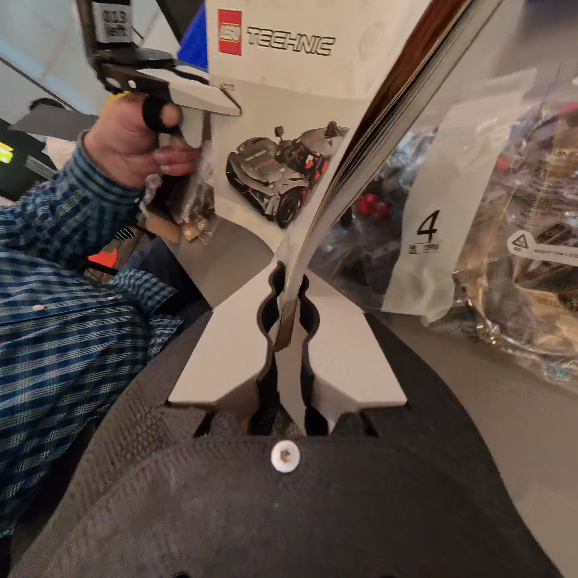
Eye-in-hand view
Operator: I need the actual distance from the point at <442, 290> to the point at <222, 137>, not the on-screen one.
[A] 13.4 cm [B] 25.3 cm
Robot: B
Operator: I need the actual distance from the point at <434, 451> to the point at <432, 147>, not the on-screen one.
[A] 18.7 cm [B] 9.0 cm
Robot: A
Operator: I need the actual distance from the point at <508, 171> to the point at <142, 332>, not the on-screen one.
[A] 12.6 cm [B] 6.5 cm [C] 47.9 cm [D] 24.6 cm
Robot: C
